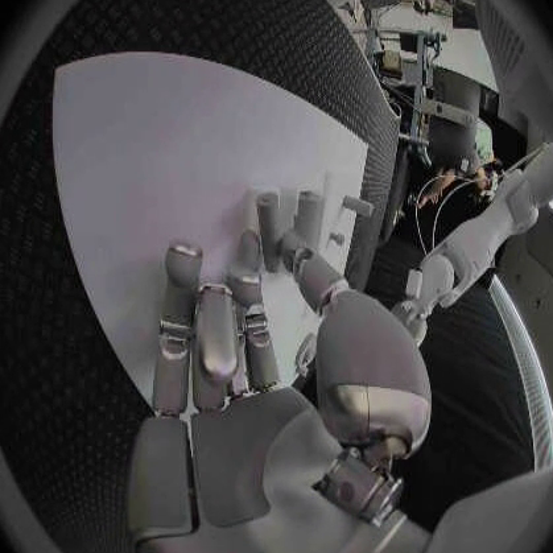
Q1. Of the surface at (137, 409) and the surface at (203, 102), which lies nearer to the camera? Answer in JSON.
A1. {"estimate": "surface at (203, 102)"}

Q2. Which is nearer in depth, the surface at (436, 297) or the surface at (281, 155)? Answer in JSON.
A2. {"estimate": "surface at (281, 155)"}

Q3. distance the surface at (189, 173) and the surface at (137, 409)
(in m) Answer in JSON.
A3. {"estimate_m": 0.144}

